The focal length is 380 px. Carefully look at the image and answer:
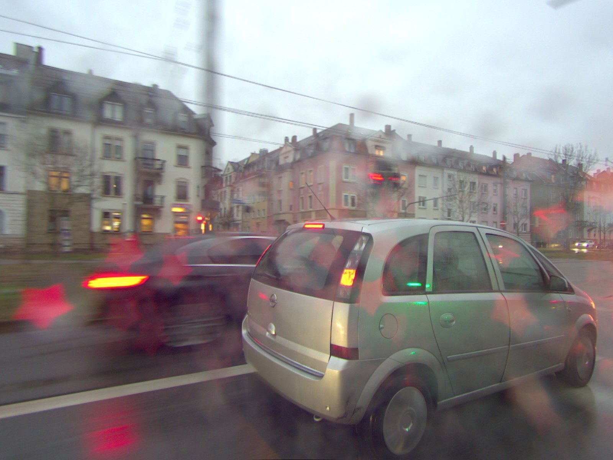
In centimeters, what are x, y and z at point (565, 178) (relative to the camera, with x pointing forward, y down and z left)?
(3883, -495, -2618)

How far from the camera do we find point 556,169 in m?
39.0

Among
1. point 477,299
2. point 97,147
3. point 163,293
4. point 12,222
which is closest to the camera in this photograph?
point 477,299

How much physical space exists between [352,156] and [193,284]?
47656mm

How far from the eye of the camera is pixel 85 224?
34247 mm

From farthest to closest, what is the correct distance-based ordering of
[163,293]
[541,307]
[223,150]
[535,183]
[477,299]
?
[535,183], [223,150], [163,293], [541,307], [477,299]

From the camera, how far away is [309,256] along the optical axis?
222 centimetres

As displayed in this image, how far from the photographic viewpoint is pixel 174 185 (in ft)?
127

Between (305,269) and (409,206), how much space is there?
56.2 meters

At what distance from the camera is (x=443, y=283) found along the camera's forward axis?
2.71 metres

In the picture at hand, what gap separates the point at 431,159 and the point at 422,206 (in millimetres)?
7771

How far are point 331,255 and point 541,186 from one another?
87.5 metres

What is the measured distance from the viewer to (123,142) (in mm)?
36211

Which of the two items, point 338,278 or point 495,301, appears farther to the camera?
point 495,301

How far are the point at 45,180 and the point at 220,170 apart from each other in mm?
16191

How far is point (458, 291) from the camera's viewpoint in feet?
9.54

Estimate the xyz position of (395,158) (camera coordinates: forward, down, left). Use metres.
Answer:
(54.65, -9.82, -12.86)

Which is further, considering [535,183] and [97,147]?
[535,183]

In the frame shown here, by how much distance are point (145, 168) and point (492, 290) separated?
1480 inches

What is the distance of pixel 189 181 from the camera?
129 feet

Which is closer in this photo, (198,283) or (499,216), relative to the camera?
(198,283)

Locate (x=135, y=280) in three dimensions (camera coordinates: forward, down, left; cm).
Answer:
(442, 58, 203)

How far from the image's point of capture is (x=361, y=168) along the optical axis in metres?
51.5
